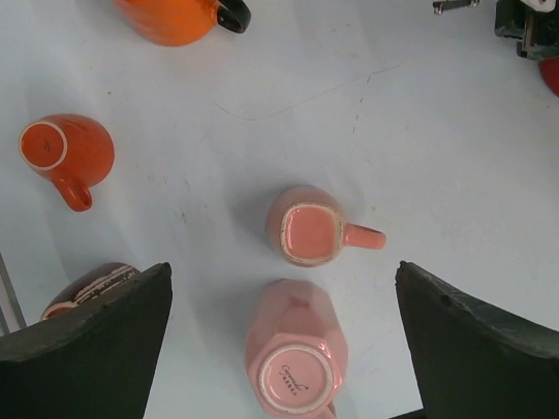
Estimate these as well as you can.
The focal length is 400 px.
How far from the camera would you say the small orange cup at (x=66, y=151) is?
Answer: 31.1 centimeters
If you measured from the camera, how much farther would the spot at (x=184, y=240) be than the brown mug at (x=84, y=288)?
Answer: 6.3 centimeters
Estimate the camera's range to the smaller pink mug at (x=309, y=228).
Answer: 27.5 centimeters
